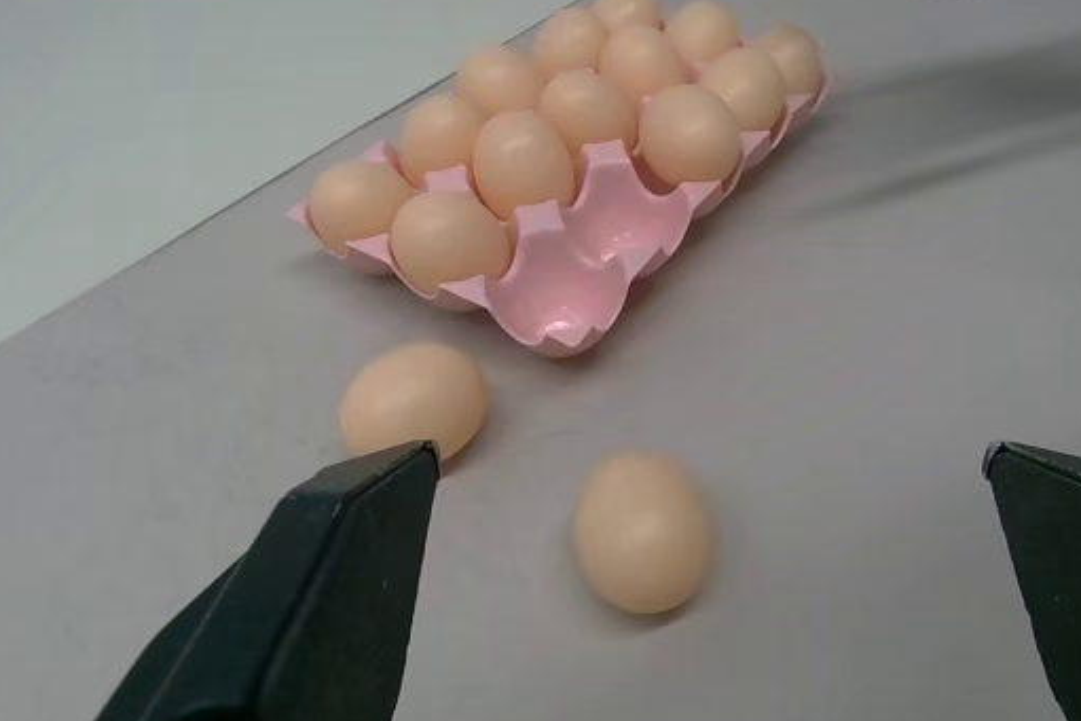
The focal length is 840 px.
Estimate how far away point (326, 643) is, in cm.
6.8
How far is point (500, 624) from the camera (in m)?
0.22
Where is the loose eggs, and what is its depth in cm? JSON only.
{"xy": [646, 531], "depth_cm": 21.0}
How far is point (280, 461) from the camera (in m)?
0.26
